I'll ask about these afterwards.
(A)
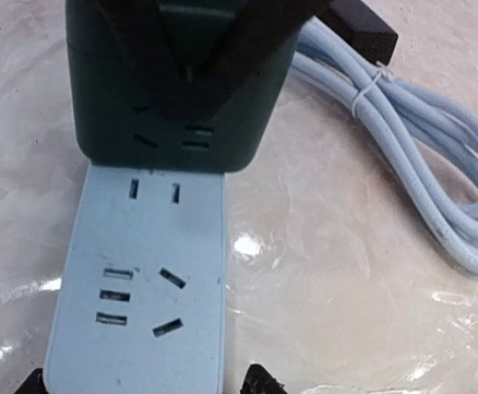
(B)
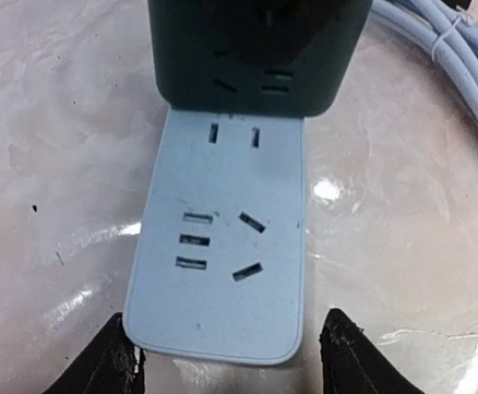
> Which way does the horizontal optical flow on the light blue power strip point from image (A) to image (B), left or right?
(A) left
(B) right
B
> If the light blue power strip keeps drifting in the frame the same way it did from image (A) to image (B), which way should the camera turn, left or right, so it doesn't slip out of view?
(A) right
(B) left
A
